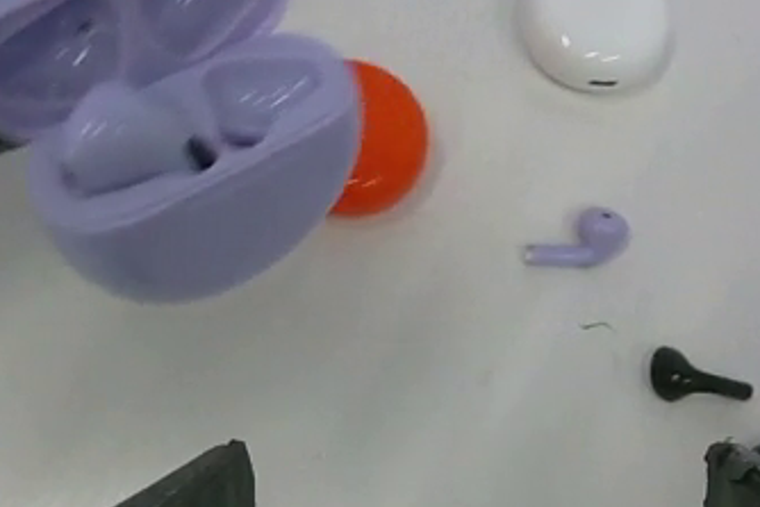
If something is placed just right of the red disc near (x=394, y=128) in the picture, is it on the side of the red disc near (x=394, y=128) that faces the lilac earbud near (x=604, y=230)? yes
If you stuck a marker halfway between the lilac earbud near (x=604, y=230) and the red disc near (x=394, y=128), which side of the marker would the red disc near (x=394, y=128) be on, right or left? left
